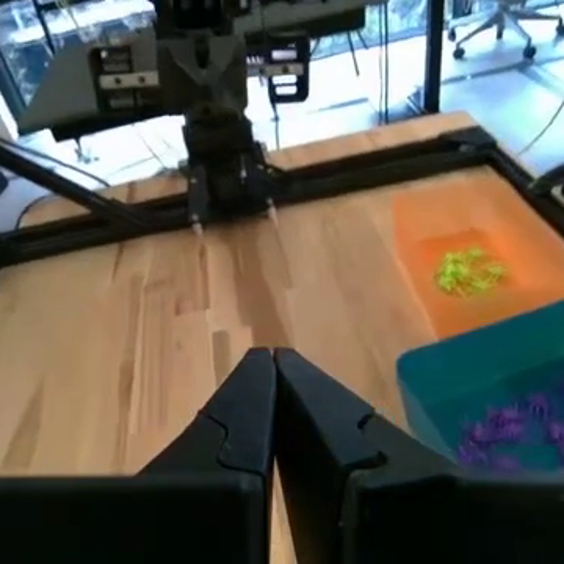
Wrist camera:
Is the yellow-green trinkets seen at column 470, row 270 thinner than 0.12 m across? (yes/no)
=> Yes
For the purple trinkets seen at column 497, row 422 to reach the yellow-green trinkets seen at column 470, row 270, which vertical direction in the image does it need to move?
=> up
